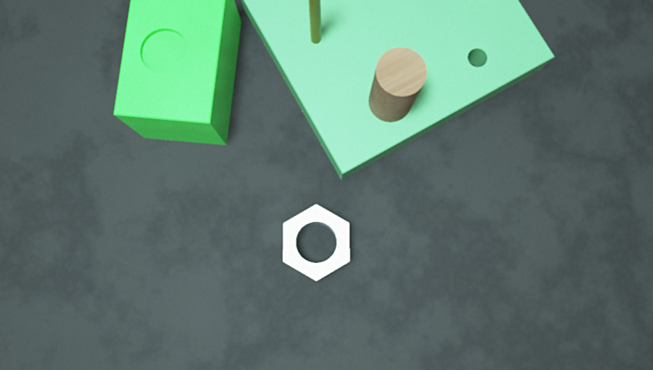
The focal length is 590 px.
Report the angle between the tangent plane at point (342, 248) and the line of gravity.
~90°
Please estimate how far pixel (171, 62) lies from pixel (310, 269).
~11.8 centimeters
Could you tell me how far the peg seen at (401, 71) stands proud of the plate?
~4.4 centimeters
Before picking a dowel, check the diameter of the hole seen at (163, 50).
~2.2 centimeters
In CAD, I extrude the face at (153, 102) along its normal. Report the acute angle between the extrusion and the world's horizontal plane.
~90°
